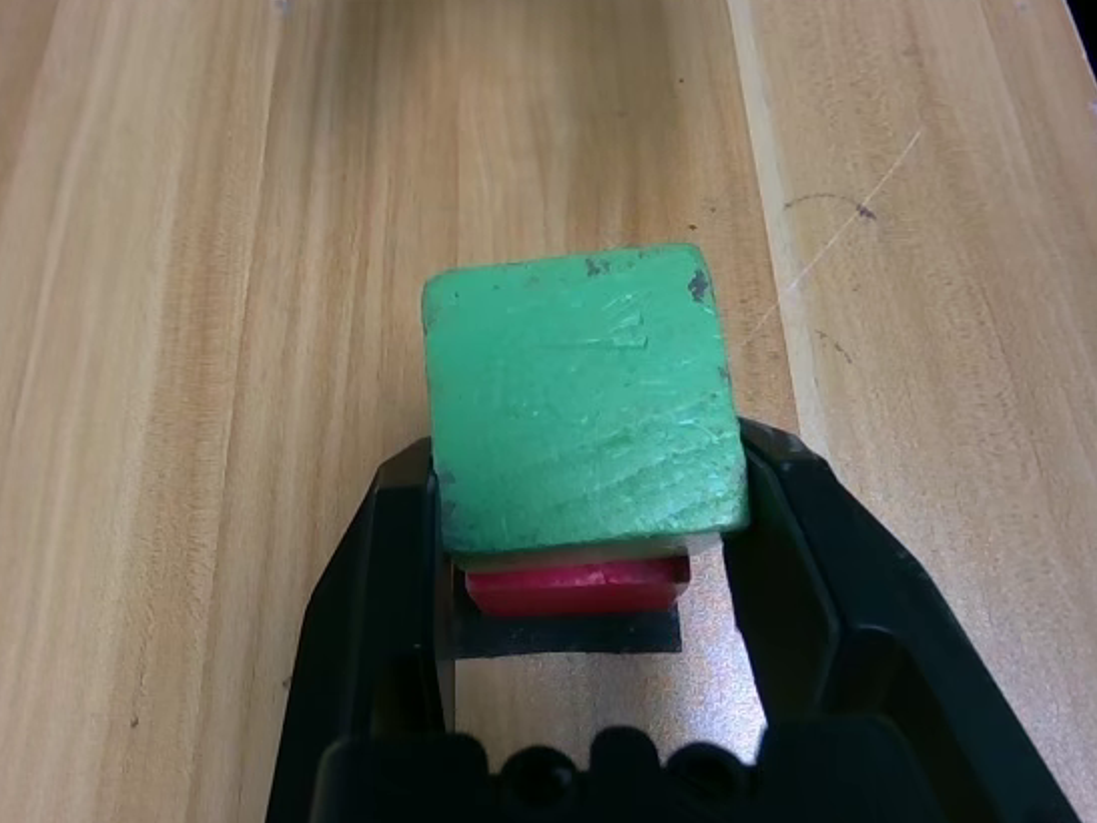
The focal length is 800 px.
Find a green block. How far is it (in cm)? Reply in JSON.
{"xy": [584, 424], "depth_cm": 10.6}
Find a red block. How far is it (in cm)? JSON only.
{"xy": [624, 585], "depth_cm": 12.2}
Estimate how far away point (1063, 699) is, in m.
0.157
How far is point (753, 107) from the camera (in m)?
0.215
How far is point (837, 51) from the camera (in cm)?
21.9
